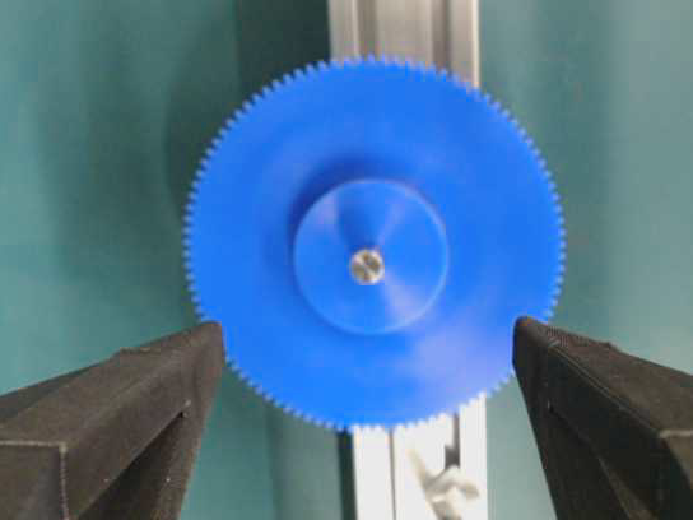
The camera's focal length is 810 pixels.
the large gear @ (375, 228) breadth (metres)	0.152
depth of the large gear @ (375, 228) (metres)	0.314
